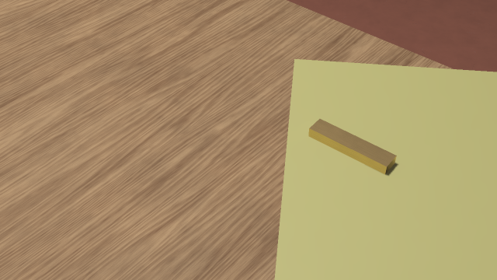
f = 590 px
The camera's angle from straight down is 48°.
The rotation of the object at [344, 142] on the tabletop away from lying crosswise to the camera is 38°.
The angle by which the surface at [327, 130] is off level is 0°.
